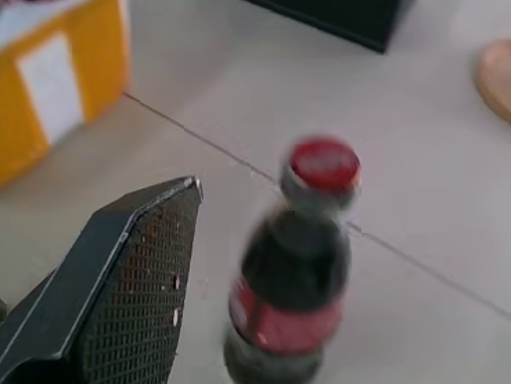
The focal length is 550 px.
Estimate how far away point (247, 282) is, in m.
0.23
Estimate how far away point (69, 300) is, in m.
0.06
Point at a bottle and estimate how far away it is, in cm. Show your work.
Location: (284, 308)
Edge pixels: (247, 250), (345, 284)
Size in pixels = sqrt((345 - 247)^2 + (284 - 250)^2) = 104 px
Actual size: about 4.4 cm
Depth = focal length * actual size / size in pixels = 550 * 4.4 / 104 = 23.3 cm
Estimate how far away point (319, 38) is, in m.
0.54
